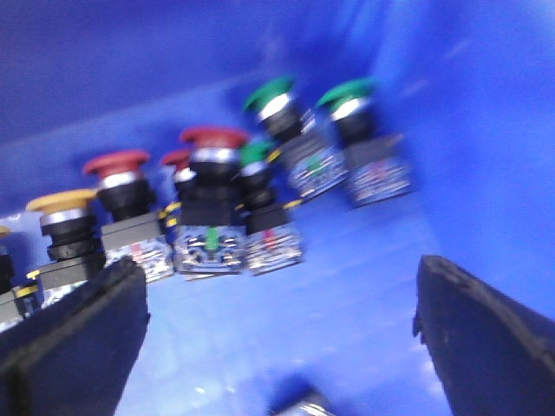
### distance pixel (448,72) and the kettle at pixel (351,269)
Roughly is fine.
I can't see the kettle here.

### If I'm looking through this camera, how far away is the yellow-capped button at pixel (60,201)? Roughly is fine.
I'd estimate 233 millimetres.

